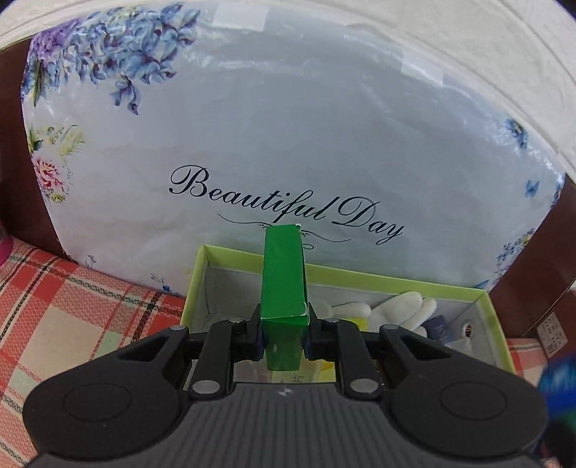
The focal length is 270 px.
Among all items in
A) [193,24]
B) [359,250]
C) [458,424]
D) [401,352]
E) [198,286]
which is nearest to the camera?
[458,424]

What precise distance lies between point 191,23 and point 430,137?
0.519 ft

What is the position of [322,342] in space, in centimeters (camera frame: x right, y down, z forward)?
(1.4, 3.6, 9.3)

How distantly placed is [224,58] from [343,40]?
0.066 m

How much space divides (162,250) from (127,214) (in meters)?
0.046

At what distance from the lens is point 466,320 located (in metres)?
0.234

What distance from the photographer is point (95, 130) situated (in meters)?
0.143

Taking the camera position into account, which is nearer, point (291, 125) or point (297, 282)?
point (297, 282)

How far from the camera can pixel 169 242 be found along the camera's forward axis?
212 mm

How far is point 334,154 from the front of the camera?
6.11 inches

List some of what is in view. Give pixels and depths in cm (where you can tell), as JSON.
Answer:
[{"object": "red plaid cloth", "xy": [72, 316], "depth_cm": 19.6}, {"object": "floral panel", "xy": [288, 144], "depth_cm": 15.2}, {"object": "slim green box", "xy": [284, 280]}, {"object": "open lime-green carton", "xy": [493, 316], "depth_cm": 19.9}]

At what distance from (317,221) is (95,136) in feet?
0.576

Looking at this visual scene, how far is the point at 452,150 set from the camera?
0.143 meters

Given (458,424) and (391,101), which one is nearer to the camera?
(458,424)

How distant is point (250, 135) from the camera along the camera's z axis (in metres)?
0.149

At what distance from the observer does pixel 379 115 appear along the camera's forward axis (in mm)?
136

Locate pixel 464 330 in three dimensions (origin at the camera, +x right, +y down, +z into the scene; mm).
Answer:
(198, 95, 233)

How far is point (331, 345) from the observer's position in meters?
0.092
